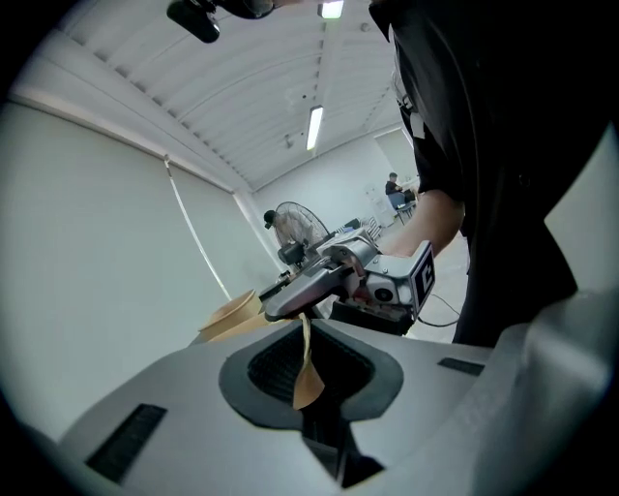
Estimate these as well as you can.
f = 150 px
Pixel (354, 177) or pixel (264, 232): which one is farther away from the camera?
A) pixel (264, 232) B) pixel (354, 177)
B
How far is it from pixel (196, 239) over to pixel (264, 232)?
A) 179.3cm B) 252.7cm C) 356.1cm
A
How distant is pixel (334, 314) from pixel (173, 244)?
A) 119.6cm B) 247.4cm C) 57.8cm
A
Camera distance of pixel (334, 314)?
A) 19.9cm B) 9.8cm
A
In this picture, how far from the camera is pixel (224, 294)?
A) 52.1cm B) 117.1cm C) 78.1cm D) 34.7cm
B
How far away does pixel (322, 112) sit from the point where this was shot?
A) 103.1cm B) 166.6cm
B
